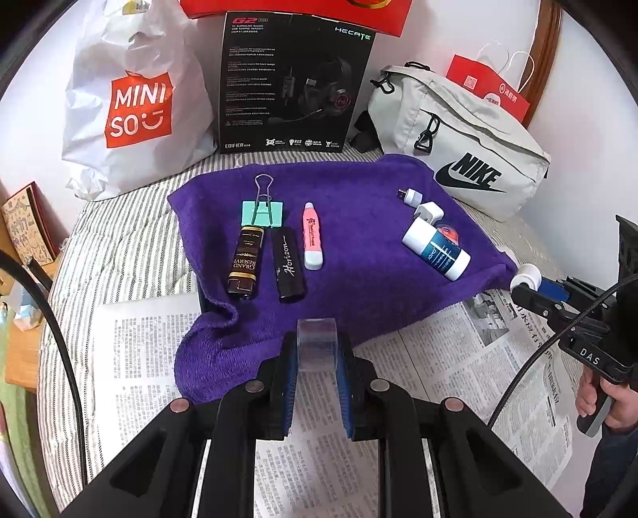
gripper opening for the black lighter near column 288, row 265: 2 centimetres
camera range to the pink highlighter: 23 centimetres
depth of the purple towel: 26 centimetres
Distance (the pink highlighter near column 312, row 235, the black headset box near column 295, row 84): 24 centimetres
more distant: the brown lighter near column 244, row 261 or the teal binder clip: the teal binder clip
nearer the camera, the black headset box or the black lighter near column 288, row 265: the black lighter
